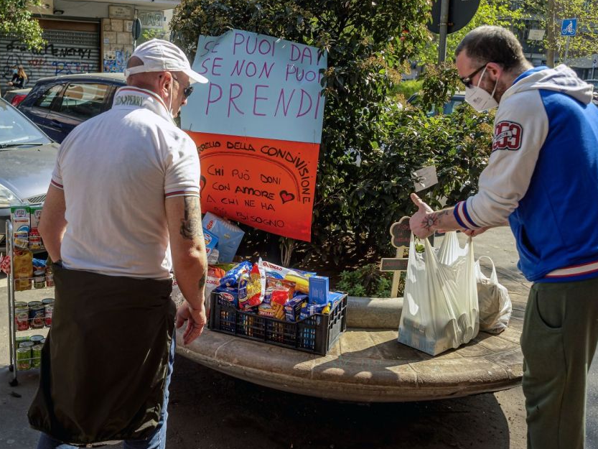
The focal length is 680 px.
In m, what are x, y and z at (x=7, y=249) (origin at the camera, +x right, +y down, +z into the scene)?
(-1.67, 0.14, 3.90)

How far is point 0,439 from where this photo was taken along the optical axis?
3.40 m

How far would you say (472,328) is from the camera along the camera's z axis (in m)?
3.54

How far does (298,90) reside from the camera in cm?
408

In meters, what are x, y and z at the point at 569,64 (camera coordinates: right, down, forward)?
(13.45, -7.96, 33.53)

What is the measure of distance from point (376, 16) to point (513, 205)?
86.9 inches

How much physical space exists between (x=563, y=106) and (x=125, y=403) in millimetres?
1850

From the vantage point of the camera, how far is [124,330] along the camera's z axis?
225cm

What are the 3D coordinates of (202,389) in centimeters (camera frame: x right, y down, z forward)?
(-57, 97, 400)

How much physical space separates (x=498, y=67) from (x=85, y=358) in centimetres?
189

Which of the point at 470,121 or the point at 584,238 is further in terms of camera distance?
the point at 470,121

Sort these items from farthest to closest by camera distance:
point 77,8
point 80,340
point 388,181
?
point 77,8, point 388,181, point 80,340

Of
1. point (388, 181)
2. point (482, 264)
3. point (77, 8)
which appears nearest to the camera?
point (388, 181)

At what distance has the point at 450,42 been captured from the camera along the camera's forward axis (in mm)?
18648

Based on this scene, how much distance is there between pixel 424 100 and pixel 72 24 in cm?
2019

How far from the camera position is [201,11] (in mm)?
4459

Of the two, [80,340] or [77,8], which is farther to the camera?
[77,8]

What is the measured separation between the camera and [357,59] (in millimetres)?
4024

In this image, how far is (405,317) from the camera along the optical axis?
11.4 ft

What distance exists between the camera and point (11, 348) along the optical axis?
4.00m

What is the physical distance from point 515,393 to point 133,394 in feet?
8.70

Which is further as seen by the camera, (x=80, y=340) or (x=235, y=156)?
(x=235, y=156)

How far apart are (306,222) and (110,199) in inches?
82.8
